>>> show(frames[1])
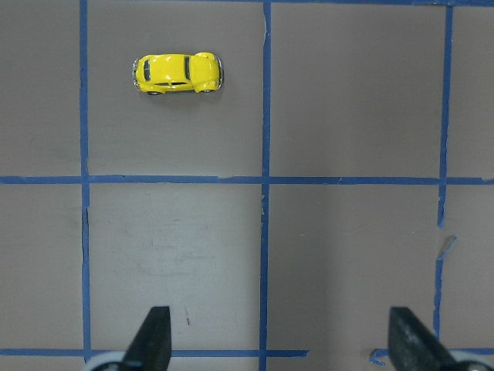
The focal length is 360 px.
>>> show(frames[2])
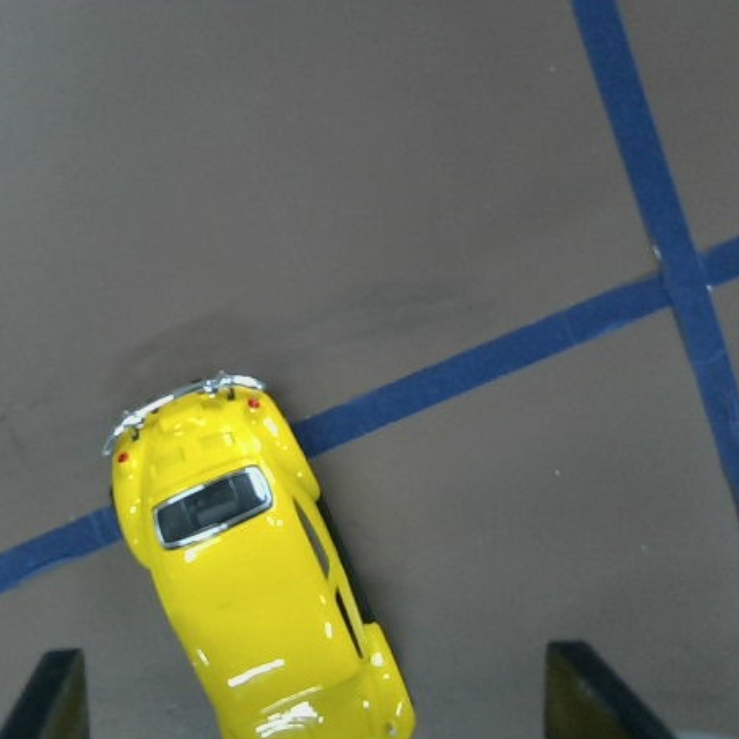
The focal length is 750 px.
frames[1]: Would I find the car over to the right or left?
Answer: Left
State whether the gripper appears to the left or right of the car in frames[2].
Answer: Right
